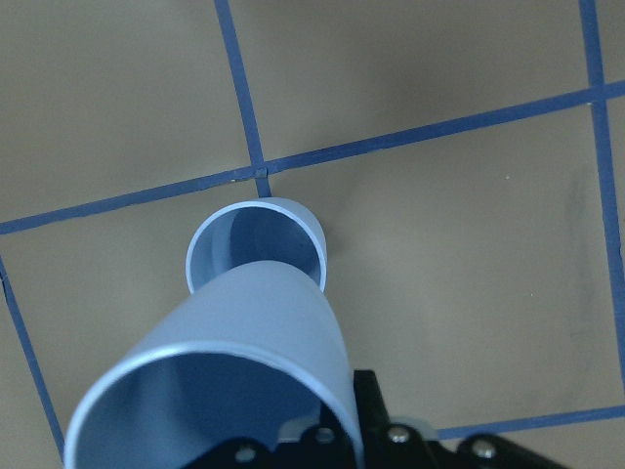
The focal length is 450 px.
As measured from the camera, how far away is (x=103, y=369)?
38.8 cm

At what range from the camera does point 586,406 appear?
0.346 m

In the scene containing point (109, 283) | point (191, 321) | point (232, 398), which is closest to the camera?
point (191, 321)

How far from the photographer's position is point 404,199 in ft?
1.091

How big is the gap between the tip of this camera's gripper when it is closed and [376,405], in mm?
31

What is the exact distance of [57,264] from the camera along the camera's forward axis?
1.228 ft

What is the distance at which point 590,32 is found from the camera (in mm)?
298

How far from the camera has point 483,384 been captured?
352mm

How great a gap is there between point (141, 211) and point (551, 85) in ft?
1.033

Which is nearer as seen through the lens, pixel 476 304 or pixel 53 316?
pixel 476 304

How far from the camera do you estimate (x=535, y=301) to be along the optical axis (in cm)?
33.5

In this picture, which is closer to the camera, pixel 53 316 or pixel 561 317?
pixel 561 317

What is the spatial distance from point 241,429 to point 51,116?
0.297 metres

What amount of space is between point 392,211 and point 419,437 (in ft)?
0.767

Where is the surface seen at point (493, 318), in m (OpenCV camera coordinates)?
(0.132, 0.065, 0.341)

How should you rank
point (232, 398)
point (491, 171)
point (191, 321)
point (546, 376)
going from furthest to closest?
point (546, 376) → point (491, 171) → point (232, 398) → point (191, 321)

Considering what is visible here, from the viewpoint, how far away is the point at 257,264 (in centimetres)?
21.2

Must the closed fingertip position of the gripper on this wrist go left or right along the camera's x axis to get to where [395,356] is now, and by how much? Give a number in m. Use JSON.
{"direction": "right", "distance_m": 0.049}

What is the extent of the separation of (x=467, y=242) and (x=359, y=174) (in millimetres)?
94

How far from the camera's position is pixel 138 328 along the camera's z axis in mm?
377

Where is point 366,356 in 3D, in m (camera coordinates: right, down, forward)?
(0.038, 0.099, 0.358)

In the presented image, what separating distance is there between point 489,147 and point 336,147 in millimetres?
109

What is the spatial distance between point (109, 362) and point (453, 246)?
11.83 inches

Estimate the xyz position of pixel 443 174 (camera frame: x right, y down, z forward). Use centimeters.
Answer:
(9.1, -4.1, 32.6)

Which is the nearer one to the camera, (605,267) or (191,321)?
(191,321)

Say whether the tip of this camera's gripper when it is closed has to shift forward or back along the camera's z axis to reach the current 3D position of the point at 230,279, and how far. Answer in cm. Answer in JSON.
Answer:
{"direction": "forward", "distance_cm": 2.1}

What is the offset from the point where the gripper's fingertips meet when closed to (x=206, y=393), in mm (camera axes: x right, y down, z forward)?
(-58, 8, 30)
